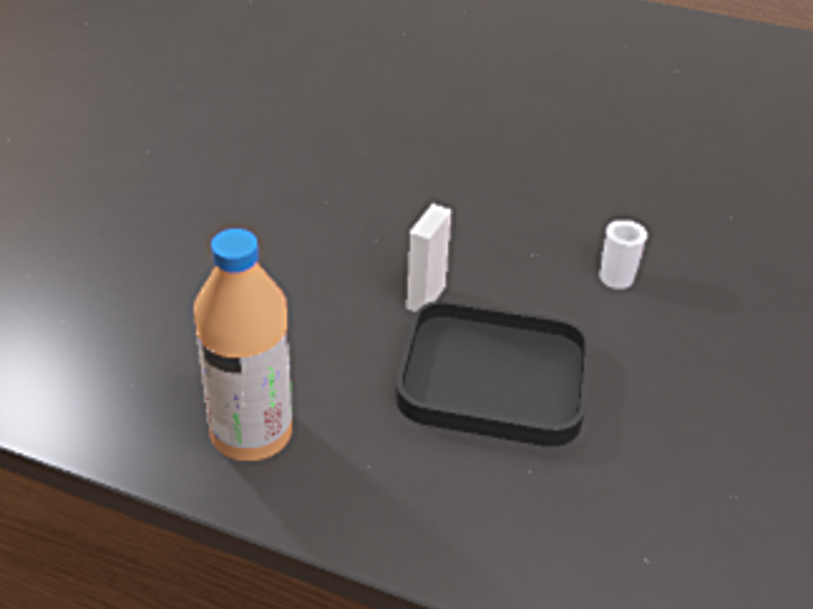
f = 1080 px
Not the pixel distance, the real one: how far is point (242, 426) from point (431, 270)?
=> 223 millimetres
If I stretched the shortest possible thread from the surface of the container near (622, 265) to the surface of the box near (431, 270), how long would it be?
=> 141 millimetres
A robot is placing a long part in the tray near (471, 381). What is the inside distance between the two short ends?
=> 139 millimetres
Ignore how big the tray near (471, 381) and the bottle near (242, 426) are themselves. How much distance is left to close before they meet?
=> 85 millimetres
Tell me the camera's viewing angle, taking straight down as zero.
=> 47 deg
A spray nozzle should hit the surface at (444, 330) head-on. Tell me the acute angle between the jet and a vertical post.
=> 2 deg
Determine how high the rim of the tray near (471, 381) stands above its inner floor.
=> 16 millimetres
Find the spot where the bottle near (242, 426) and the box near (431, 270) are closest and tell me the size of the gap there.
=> 153 millimetres
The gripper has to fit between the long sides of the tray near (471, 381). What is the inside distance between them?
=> 115 millimetres
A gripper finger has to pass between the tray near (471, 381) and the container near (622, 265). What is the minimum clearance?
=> 79 millimetres
